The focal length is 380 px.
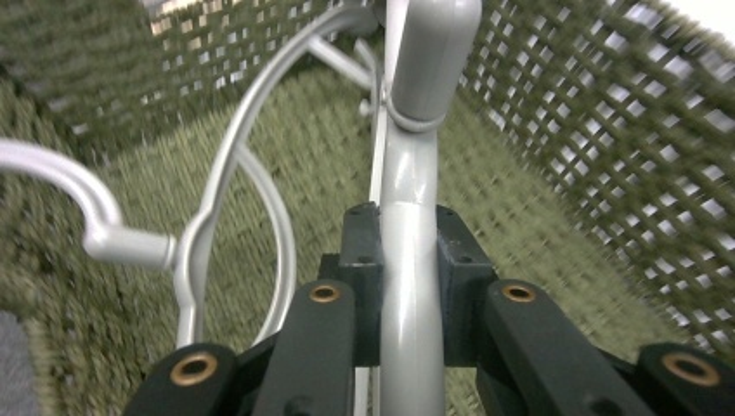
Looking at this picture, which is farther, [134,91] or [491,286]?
[134,91]

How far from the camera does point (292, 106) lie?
25.9cm

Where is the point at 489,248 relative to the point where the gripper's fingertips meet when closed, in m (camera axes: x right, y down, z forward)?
(0.060, 0.016, 0.101)

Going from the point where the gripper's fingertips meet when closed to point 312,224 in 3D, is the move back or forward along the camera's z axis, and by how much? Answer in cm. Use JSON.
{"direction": "forward", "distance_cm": 10.9}

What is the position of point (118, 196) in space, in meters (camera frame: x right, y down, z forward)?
(-0.153, -0.007, 0.229)

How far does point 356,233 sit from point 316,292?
24mm

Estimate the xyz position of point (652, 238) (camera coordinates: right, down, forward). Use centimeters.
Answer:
(13.8, 1.5, 18.1)

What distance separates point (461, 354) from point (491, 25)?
19.2 centimetres

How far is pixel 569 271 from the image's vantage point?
0.208 m

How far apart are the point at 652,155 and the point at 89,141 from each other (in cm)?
30.6

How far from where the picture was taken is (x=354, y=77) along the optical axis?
246 millimetres

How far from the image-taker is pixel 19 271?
0.450 ft

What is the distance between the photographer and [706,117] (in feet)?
0.449

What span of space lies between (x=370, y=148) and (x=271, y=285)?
105 millimetres

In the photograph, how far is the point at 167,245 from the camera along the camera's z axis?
0.468 feet

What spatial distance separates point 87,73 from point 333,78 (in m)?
0.146

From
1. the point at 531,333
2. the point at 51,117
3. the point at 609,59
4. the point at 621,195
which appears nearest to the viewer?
the point at 531,333

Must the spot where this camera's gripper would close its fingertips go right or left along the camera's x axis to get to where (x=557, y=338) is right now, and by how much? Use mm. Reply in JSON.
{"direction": "right", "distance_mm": 21}

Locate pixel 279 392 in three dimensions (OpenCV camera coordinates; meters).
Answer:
(-0.012, 0.025, 0.051)

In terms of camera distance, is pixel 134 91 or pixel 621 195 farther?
pixel 134 91

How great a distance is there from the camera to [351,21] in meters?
0.262

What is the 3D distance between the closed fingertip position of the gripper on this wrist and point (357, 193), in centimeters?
12.0

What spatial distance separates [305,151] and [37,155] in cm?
13.8

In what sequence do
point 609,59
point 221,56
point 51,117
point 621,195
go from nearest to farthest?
point 609,59 < point 621,195 < point 51,117 < point 221,56

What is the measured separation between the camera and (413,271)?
87 millimetres

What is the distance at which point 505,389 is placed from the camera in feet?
0.220

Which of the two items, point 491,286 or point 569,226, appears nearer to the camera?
point 491,286
